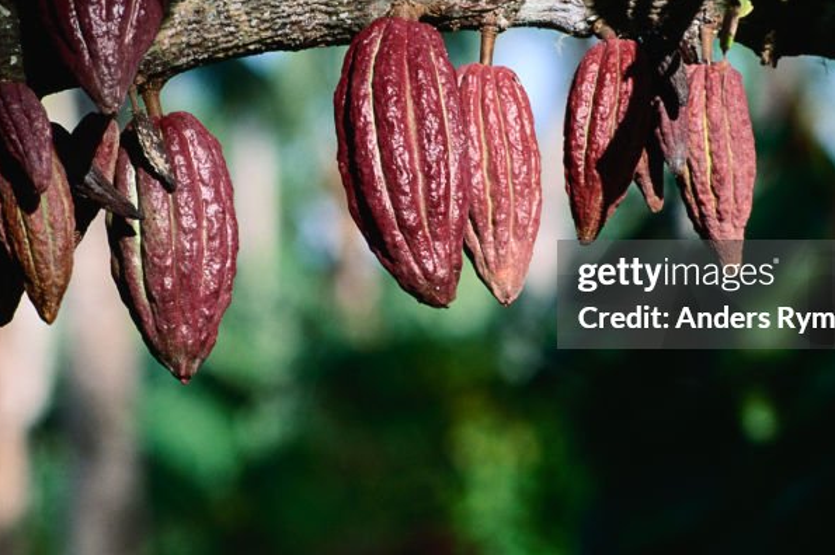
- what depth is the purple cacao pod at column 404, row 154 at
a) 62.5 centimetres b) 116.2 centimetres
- b
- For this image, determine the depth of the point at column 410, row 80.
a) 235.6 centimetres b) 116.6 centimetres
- b
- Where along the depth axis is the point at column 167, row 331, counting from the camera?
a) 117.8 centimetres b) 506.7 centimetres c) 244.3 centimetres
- a
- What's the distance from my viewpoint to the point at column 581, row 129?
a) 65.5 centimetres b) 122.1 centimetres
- b
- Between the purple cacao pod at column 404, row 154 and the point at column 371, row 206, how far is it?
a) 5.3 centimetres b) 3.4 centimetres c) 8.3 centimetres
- b
